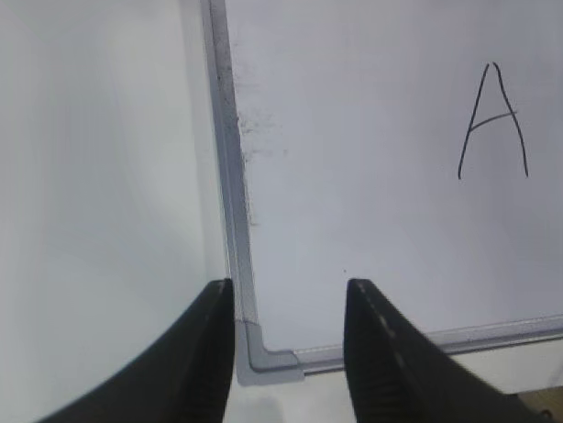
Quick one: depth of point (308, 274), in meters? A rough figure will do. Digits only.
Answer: 0.33
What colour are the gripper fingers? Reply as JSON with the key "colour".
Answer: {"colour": "black"}
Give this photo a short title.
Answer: Whiteboard with a handwritten letter
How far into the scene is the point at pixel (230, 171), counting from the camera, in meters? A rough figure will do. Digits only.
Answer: 0.33
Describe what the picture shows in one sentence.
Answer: Two dark gripper fingers reach in from the bottom of the view over a whiteboard with a grey frame, which has a letter A drawn on it and lies against a pale surface.
